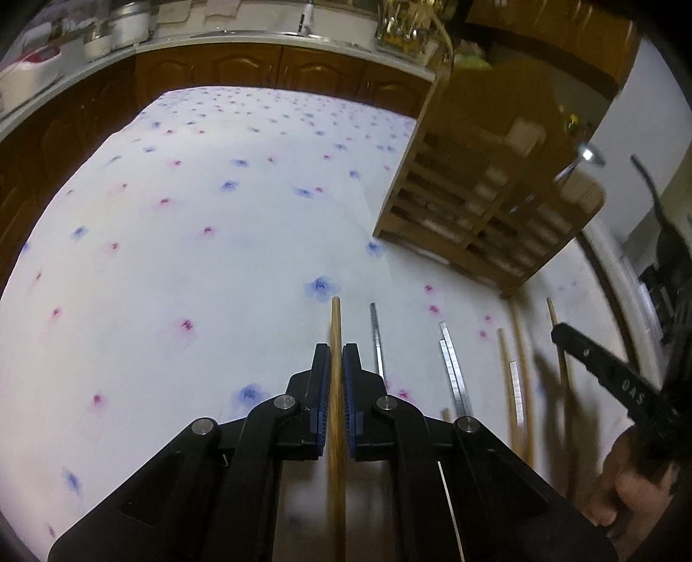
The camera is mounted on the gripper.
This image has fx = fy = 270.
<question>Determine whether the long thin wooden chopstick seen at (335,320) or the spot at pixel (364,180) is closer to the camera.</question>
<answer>the long thin wooden chopstick seen at (335,320)</answer>
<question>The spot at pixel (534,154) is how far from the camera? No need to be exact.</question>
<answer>about 11 centimetres</answer>
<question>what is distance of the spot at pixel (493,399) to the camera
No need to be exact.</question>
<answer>about 15 centimetres</answer>
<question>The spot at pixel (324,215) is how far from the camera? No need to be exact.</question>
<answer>about 21 centimetres</answer>
